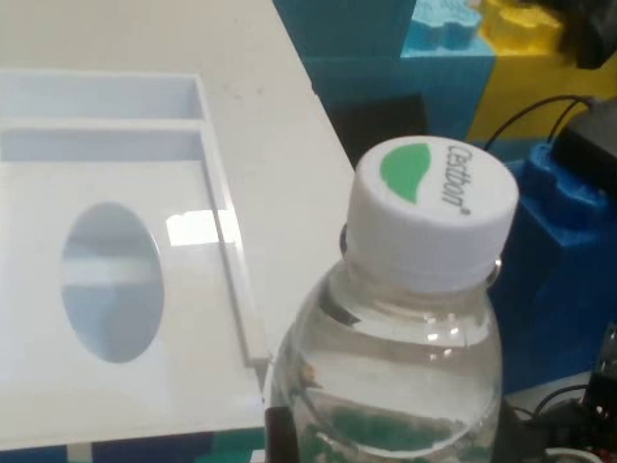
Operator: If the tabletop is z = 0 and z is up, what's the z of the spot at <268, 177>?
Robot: about 0 millimetres
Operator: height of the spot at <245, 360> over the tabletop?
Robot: about 73 millimetres
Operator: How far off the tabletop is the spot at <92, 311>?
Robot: about 70 millimetres
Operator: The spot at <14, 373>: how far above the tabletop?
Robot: about 74 millimetres
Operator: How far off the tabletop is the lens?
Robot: about 299 millimetres
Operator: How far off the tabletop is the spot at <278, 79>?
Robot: about 0 millimetres
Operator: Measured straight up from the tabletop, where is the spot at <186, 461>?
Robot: about 30 millimetres
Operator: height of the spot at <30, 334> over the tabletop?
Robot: about 74 millimetres
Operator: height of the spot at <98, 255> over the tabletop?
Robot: about 69 millimetres
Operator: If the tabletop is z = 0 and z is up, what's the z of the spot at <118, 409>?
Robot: about 73 millimetres
